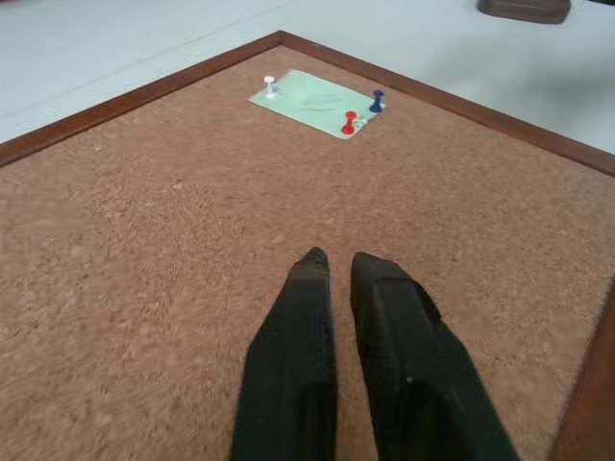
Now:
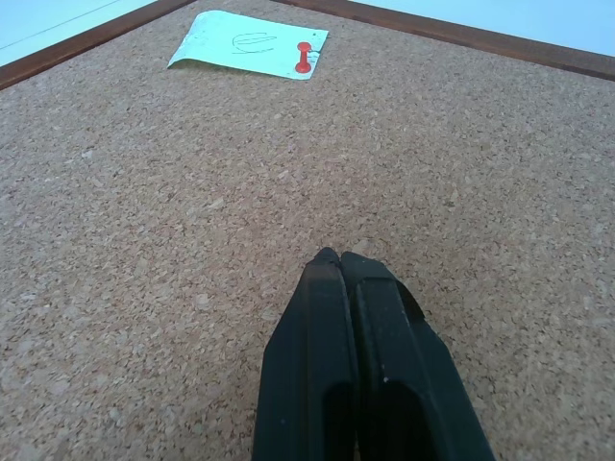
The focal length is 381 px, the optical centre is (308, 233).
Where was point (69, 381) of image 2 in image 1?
[175, 358]
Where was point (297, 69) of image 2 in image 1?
[343, 131]
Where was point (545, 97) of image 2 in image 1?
[540, 178]
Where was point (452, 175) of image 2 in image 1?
[458, 236]
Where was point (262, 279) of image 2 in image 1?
hidden
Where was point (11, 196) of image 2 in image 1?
[121, 214]
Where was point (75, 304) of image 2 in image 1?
[176, 304]
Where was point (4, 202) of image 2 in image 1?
[116, 218]
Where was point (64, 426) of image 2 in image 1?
[174, 388]
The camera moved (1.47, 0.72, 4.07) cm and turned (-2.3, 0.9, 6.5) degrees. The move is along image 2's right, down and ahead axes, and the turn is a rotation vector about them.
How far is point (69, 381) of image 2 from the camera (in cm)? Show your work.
Same point in image 1: (175, 358)
Lens distortion: small
With the camera's turn undone = (175, 358) rotated by (2.3, -0.9, -6.5) degrees = (184, 356)
Disparity in x = 184 - 69 = 115 px
Pixels from centre = 184 - 308 = -124 px
Depth = (focal length * move right - pixels from centre * move ahead) / disparity = (381 * 1.47 - (-124) * 4.07) / 115 = (560.07 - (-504.68)) / 115 = 1064.75 / 115 = 9.3 cm
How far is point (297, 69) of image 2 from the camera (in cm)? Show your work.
Same point in image 1: (343, 131)
Lens distortion: small
With the camera's turn undone = (343, 131) rotated by (2.3, -0.9, -6.5) degrees = (325, 112)
Disparity in y = 112 - 69 = 43 px
Pixels from centre = 112 - 233 = -121 px
Depth = (focal length * move down - pixels from centre * move ahead) / disparity = (381 * 0.72 - (-121) * 4.07) / 43 = (274.32 - (-492.47)) / 43 = 766.79 / 43 = 17.8 cm
